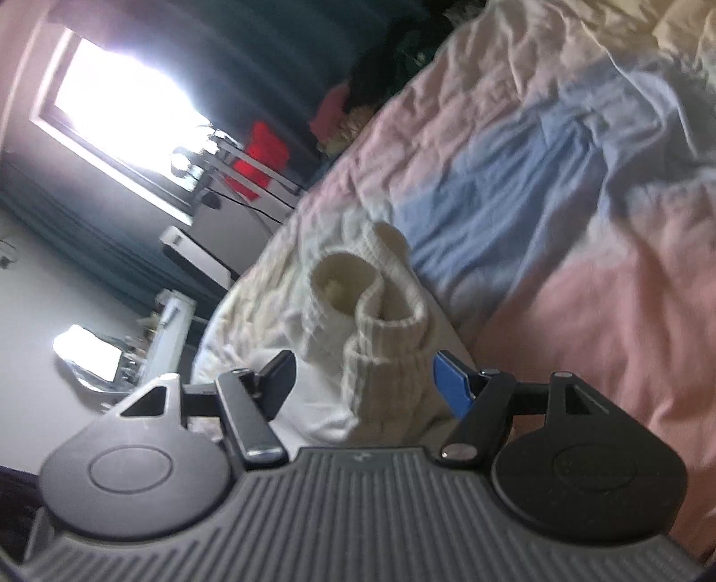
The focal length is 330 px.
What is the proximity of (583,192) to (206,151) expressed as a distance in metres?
1.169

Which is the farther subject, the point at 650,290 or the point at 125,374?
the point at 125,374

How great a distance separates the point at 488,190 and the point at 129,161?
6.757 feet

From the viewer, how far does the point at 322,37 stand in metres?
1.198

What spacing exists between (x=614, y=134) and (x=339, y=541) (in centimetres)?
32.1

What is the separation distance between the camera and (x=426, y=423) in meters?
0.183

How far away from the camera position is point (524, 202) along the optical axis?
263 mm

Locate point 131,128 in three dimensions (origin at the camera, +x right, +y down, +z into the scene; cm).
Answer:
(-133.2, -88.0, 139.5)

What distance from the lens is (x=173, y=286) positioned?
1.869 m

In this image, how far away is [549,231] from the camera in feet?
0.736

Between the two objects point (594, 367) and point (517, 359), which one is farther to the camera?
point (517, 359)

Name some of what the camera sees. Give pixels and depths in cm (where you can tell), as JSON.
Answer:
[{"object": "cream-white knitted garment", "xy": [371, 314]}, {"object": "patchwork bedspread", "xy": [581, 224], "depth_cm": 20.6}]

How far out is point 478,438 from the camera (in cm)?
6.1

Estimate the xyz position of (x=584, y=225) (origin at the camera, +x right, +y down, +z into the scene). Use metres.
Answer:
(0.160, -0.042, 0.204)

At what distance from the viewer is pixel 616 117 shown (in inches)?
8.42

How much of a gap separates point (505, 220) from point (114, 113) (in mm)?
2063

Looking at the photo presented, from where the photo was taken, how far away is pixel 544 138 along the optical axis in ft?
0.916

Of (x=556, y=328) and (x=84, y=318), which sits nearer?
(x=556, y=328)
